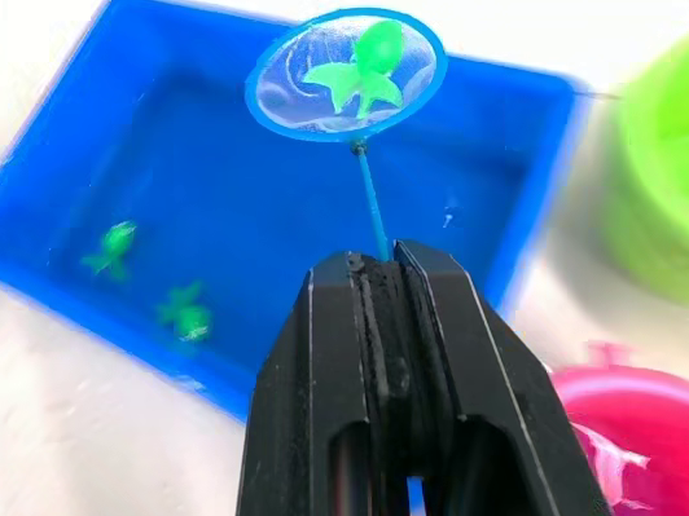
<question>Work out how far the green fish at <359, 74> is from the camera's viewpoint. (in centimeters) Return JSON.</question>
<answer>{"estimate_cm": 19}</answer>
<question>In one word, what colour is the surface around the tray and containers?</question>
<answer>White</answer>
<question>what depth is the point at <463, 241> at
(in centimeters) Return JSON.</question>
<answer>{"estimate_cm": 26}</answer>
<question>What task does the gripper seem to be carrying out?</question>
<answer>It seems to be scooping green toy fish out of the blue tray.</answer>
<question>How far back is the point at <351, 87> relative to the point at <378, 289>, as seen by the camera? (in centimeters) Return JSON.</question>
<answer>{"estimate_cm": 11}</answer>
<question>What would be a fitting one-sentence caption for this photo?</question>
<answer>A black gripper holds a small round scoop carrying a green toy fish above a blue tray.</answer>
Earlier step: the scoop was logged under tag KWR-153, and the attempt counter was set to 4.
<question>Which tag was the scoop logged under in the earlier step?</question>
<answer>KWR-153</answer>
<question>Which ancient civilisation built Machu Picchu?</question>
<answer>The Inca</answer>
